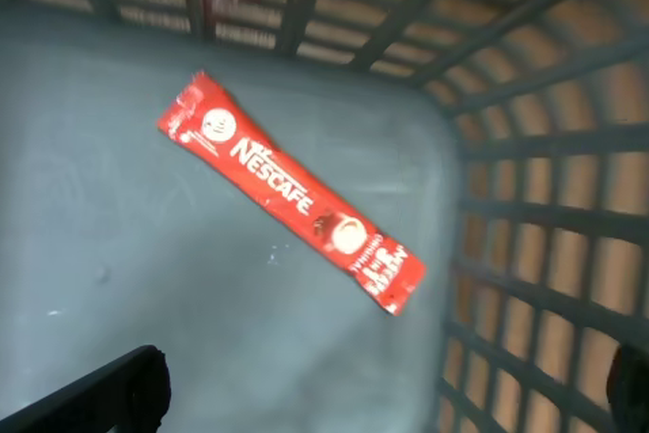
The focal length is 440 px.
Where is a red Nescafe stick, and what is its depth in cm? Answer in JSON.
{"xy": [291, 192], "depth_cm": 22.0}
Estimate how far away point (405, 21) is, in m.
0.166
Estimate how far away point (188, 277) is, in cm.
21.8
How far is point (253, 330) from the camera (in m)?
0.230
